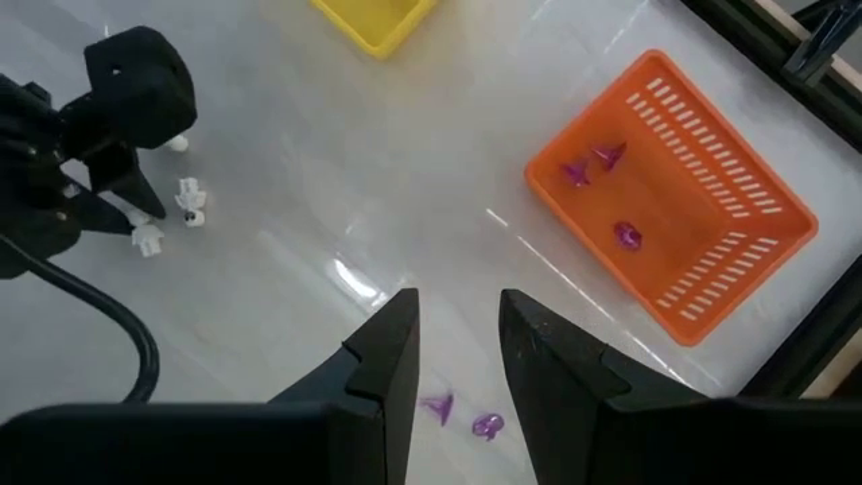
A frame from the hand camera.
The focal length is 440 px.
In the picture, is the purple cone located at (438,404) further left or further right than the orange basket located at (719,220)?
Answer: Left
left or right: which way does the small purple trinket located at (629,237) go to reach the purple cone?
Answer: Left
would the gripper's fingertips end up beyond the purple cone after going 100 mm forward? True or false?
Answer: False
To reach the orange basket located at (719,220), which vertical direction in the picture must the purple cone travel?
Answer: Up
